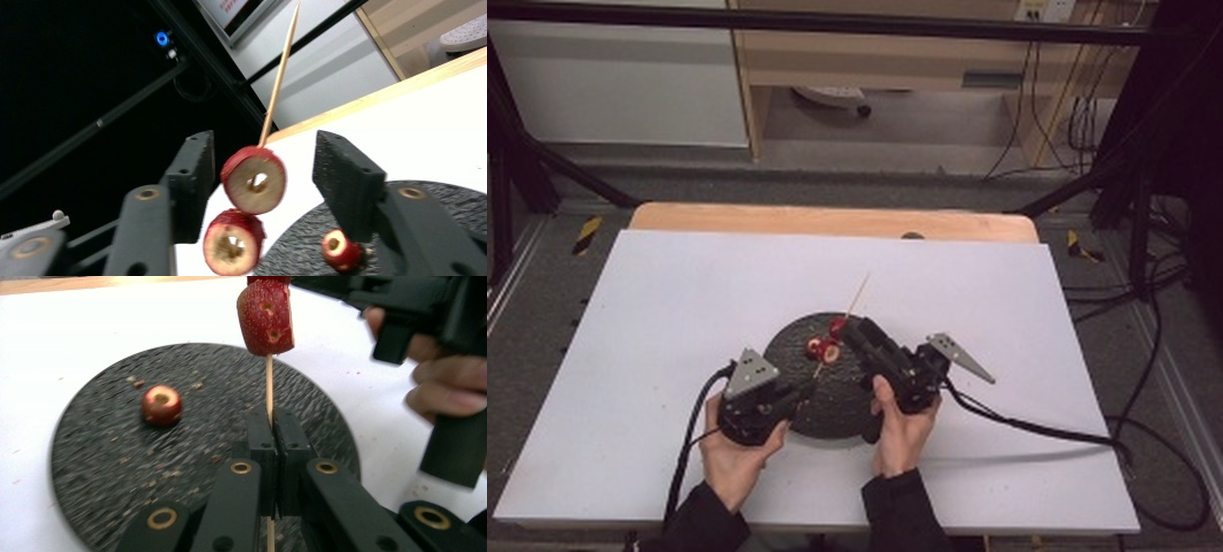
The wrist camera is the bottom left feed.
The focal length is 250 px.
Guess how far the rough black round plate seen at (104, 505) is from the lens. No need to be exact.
approximately 13 cm

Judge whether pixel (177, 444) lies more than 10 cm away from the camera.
yes

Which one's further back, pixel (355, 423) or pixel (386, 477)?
pixel (355, 423)

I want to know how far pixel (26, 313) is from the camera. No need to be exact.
approximately 27 cm

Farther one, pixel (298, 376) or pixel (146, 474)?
pixel (298, 376)

